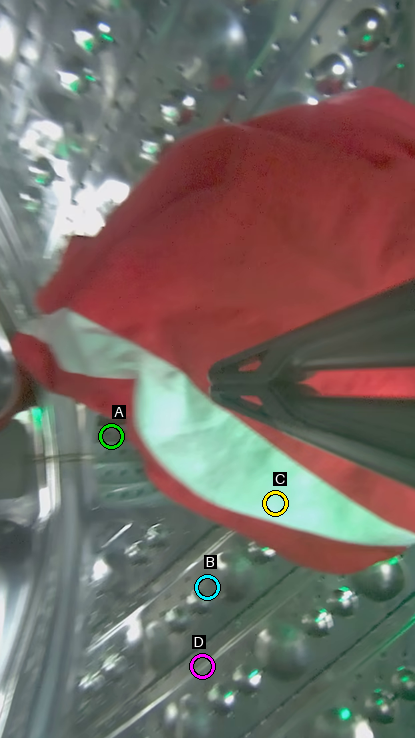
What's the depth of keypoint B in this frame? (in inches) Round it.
It's 8 inches away.
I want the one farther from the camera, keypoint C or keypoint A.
The farther one is keypoint A.
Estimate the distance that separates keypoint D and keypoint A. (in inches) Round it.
That's roughly 5 inches.
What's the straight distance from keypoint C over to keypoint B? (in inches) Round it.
Looks like 4 inches.
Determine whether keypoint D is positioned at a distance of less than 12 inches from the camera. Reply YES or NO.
YES.
